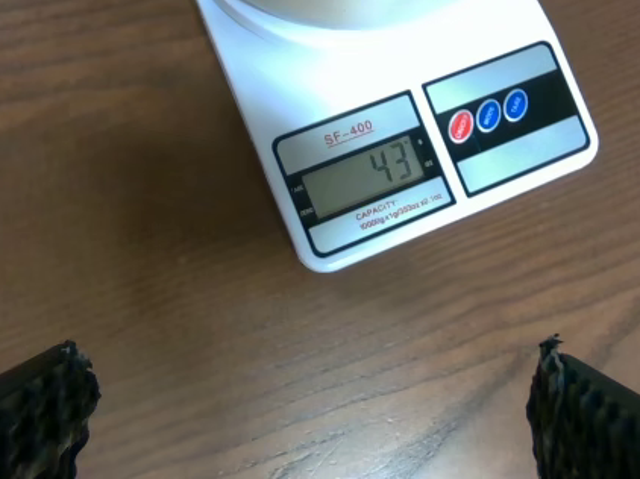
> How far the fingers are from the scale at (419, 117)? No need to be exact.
around 0.15 m
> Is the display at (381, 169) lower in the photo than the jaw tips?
no
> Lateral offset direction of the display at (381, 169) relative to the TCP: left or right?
right
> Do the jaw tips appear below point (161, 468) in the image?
no
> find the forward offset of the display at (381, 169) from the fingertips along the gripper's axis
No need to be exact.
around 0.13 m
